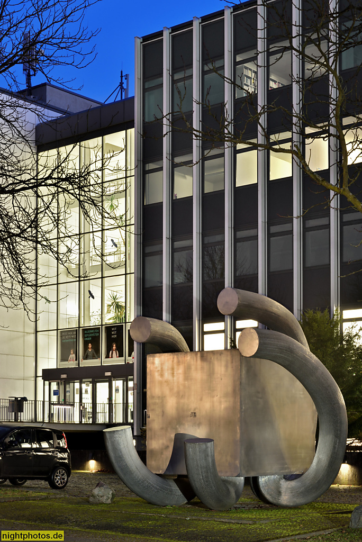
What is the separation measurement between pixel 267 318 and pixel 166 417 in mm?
2316

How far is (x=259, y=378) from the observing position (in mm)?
11422

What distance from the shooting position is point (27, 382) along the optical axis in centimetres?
4062

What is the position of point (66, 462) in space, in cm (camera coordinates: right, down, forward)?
(-311, 522, 1958)

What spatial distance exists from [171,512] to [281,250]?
54.9 feet

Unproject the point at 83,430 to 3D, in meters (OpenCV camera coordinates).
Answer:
(-4.41, 7.23, 32.62)

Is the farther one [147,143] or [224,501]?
[147,143]

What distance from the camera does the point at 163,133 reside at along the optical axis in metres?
31.7

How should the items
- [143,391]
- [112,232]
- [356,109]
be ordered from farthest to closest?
[112,232] → [143,391] → [356,109]

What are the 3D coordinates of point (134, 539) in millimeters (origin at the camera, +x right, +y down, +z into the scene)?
(-650, 3770, 10078)

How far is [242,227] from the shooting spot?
97.4 feet

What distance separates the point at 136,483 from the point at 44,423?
23.7m

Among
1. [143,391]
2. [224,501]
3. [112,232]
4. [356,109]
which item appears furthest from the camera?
[112,232]

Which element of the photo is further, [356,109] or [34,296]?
[34,296]

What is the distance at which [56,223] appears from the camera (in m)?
11.4

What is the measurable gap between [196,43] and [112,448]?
2410cm

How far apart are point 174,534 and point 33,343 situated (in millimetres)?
31903

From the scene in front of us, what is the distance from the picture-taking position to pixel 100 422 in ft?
111

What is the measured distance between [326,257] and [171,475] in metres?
16.9

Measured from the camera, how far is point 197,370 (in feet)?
37.9

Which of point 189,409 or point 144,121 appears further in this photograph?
point 144,121

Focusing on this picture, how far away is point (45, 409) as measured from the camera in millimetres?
38375

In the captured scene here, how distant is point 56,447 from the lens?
19.3 meters
